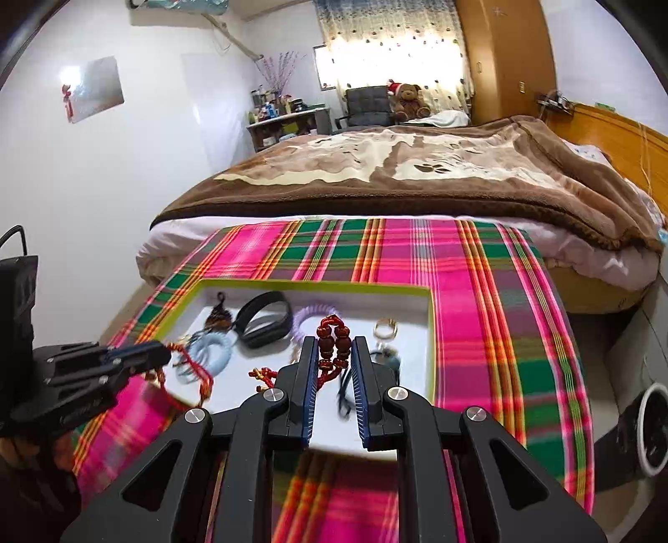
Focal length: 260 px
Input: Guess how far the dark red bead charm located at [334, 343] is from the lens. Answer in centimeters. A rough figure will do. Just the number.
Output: 12
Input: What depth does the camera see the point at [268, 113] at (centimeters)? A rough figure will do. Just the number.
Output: 212
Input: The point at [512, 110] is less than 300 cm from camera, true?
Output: Yes
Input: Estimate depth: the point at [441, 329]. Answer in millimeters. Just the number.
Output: 222
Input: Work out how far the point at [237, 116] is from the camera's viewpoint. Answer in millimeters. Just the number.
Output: 1949
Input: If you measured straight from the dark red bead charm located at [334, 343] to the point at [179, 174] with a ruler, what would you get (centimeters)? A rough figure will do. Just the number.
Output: 189
